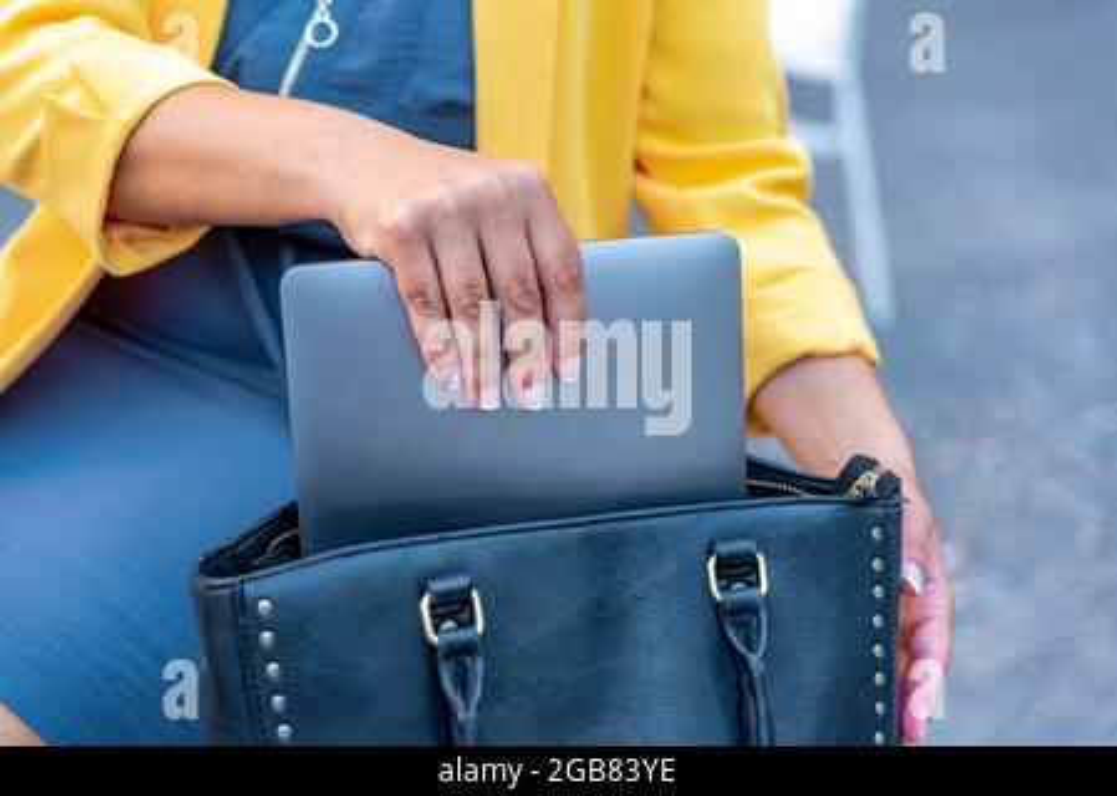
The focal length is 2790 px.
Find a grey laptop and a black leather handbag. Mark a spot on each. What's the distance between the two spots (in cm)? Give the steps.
Grey laptop: at (516, 453), depth ≈ 129.4 cm
Black leather handbag: at (570, 628), depth ≈ 128.8 cm
Offset in the image plane ≈ 8.4 cm
Depth offset = 129.4 - 128.8 = 0.6 cm
Distance = √(offset in the image plane² + depth offset²) = √(8.4² + 0.6²) = 8.4 cm
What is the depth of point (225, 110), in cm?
134.6
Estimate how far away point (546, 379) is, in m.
1.285
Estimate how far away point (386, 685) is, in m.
1.266
